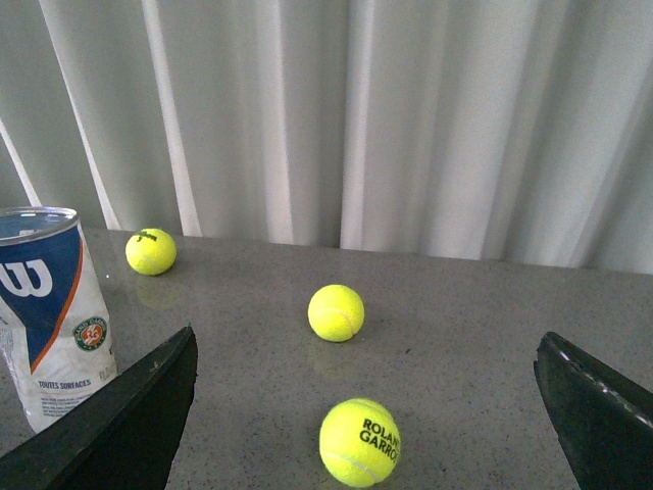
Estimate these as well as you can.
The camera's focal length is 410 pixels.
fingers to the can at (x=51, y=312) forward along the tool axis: 0.15 meters
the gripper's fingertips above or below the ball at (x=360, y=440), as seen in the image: above
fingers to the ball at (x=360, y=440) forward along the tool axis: 0.12 meters
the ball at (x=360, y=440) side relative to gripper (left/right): right
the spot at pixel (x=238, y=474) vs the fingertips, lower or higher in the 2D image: lower
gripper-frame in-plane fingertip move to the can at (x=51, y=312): 0.21 meters left, 0.11 meters down
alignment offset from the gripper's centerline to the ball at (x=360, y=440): 0.02 meters right, 0.21 meters down
